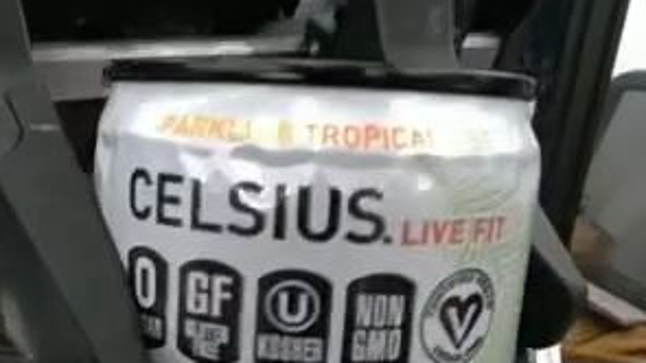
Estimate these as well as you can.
The spot at x=29, y=237 is less than 0.034 m from camera, true?
A) No
B) Yes
=> A)
Is the spot at x=246, y=136 or the spot at x=412, y=5 the nearer one?
A) the spot at x=246, y=136
B) the spot at x=412, y=5
=> A)
As seen in the photo, which lies farther from the camera: the spot at x=375, y=22 or the spot at x=29, y=224?
A) the spot at x=29, y=224
B) the spot at x=375, y=22
=> B)
How far away from the viewer does the spot at x=353, y=99 sit?
A) 0.071 m
B) 0.043 m
=> A)
How far does the camera sit from the spot at x=423, y=340?
A) 0.075 m
B) 0.039 m
=> A)
